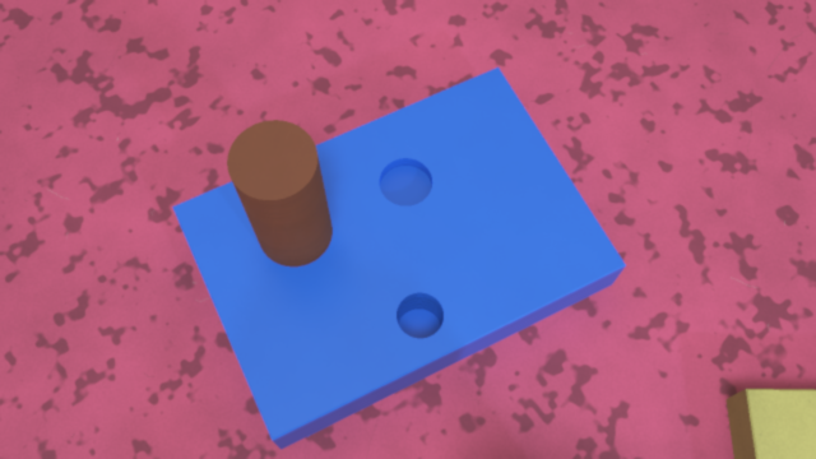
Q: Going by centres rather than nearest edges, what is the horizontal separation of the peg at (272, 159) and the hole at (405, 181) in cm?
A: 4.4 cm
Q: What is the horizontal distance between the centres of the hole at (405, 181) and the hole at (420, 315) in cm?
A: 5.0 cm
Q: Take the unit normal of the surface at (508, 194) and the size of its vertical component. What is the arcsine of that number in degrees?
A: 90°
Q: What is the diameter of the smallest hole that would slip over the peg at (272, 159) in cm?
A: 2.6 cm
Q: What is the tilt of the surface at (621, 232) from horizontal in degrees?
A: 0°
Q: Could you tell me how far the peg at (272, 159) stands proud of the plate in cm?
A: 5.5 cm
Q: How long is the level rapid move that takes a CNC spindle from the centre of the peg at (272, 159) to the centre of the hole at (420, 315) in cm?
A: 5.3 cm
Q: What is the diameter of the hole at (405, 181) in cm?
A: 1.9 cm
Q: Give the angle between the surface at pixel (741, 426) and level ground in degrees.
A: 90°
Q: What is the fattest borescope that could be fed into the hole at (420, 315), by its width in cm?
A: 1.6 cm
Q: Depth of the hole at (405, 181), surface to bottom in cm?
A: 0.6 cm
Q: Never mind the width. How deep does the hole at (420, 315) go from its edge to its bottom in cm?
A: 1.9 cm
